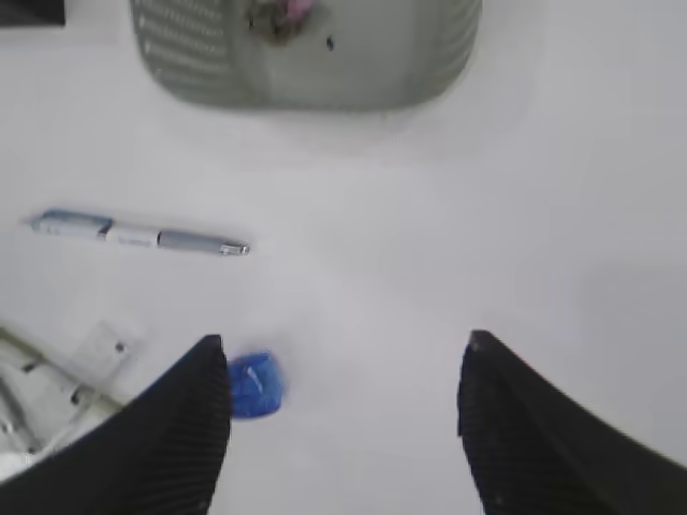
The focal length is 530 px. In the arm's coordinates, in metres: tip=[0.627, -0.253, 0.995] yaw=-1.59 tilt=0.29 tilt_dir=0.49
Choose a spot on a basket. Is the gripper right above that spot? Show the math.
Basket: pixel (312, 55)
Spot straight below the gripper: (383, 222)
Error right in the image ≈ -0.043 m
Error up in the image ≈ 0.099 m
Image right, in the arm's axes = (cos(yaw), sin(yaw)) = (cos(-1.59), sin(-1.59)) = (-0.019, -1.000)
Image up, in the arm's axes = (-sin(yaw), cos(yaw)) = (1.000, -0.019)
Move = error right × image right + error up × image up = -0.043 × (-0.019, -1.000) + 0.099 × (1.000, -0.019) = (0.100, 0.041) m
Target = tip + move = (0.627, -0.253) + (0.100, 0.041) = (0.727, -0.212) m
Length of the move = √(0.100² + 0.041²) = 0.108 m
Lined up (within 0.02 m)? 0.108 ≥ 0.02, so no
